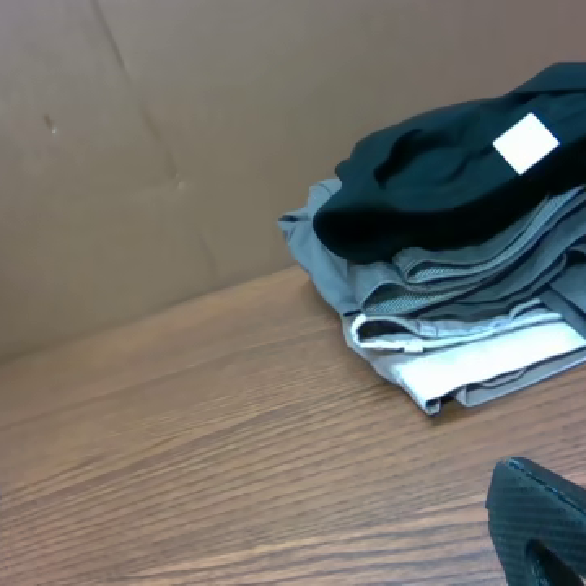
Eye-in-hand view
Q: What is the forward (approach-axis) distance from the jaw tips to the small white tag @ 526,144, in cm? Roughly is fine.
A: About 24 cm along the axis.
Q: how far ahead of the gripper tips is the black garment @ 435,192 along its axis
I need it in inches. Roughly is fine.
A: It's 10 in.
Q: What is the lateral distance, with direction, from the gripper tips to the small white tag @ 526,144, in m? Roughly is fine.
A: Approximately 0.16 m to the right.
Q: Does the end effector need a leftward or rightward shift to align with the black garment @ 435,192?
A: For the black garment @ 435,192, it's right.
